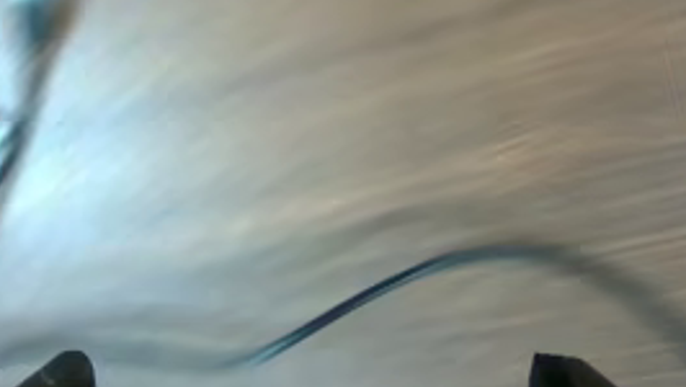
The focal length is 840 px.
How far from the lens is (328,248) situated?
0.28m

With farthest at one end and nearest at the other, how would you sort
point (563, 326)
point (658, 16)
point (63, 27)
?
1. point (63, 27)
2. point (563, 326)
3. point (658, 16)

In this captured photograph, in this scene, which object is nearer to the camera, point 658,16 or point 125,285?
point 658,16

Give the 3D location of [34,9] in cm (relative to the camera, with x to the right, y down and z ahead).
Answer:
(-10.8, -6.5, 28.5)

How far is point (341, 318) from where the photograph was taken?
27.8 centimetres

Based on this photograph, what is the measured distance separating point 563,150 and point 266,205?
0.314 ft

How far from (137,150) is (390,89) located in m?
0.09

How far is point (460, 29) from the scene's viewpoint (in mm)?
255

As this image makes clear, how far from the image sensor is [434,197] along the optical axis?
0.868 ft

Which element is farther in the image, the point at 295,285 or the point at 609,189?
the point at 295,285

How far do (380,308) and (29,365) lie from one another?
131 millimetres

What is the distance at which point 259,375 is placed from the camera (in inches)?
11.30

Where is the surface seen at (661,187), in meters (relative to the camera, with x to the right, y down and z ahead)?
(0.094, -0.002, 0.249)

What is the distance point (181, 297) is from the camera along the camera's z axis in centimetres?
28.9

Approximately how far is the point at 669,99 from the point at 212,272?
6.08 inches

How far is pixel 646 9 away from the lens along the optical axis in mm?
242

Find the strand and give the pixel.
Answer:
[408, 269]

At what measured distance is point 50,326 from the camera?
0.30 metres
